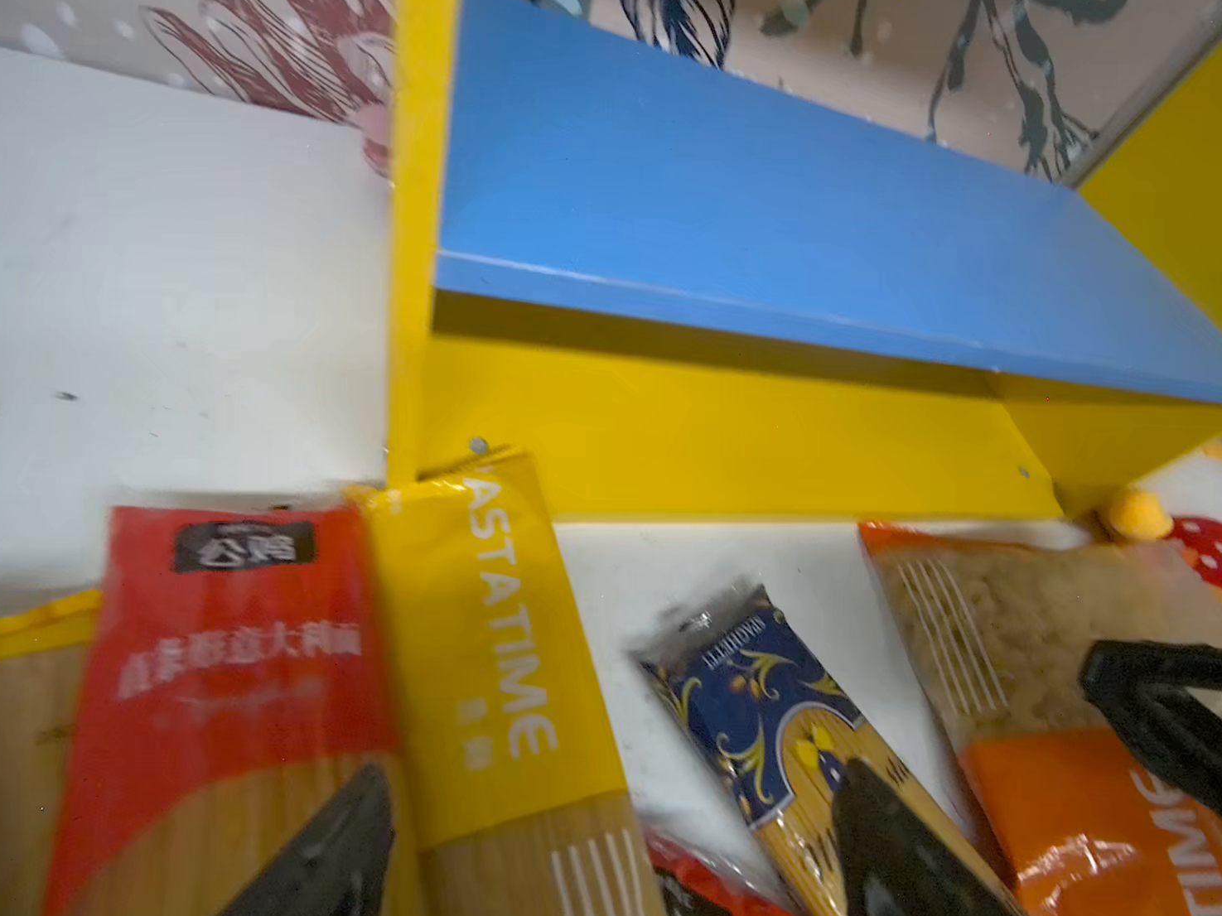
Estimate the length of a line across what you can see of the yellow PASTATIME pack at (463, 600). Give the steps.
Actual size ≈ 13.0 cm
Endpoints: (430, 479), (524, 816)
Apparent size = √((524 - 430)² + (816 - 479)²) = 350 px
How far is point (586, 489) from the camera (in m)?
0.298
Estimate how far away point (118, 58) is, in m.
0.396
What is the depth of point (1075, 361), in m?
0.262
